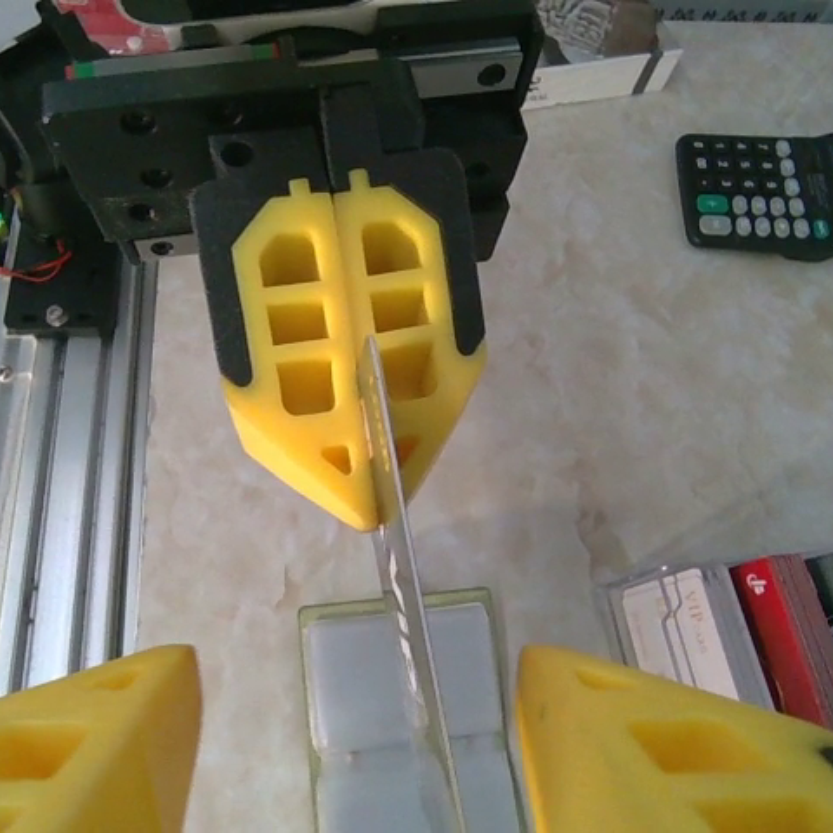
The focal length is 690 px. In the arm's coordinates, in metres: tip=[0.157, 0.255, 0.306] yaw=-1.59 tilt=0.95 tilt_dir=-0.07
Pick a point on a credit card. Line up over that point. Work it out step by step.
Credit card: at (400, 512)
Going straight down, the gripper lands at: (313, 761)
Error right in the image ≈ 0.006 m
Error up in the image ≈ 0.027 m
Image right, in the arm's axes = (cos(yaw), sin(yaw)) = (cos(-1.59), sin(-1.59)) = (-0.019, -1.000)
Image up, in the arm's axes = (-sin(yaw), cos(yaw)) = (1.000, -0.019)
Move = error right × image right + error up × image up = 0.006 × (-0.019, -1.000) + 0.027 × (1.000, -0.019) = (0.027, -0.007) m
Target = tip + move = (0.157, 0.255) + (0.027, -0.007) = (0.184, 0.248) m
Distance to move = √(0.027² + (-0.007)²) = 0.028 m
Already lined up (within 0.02 m)? 0.028 ≥ 0.02, so no
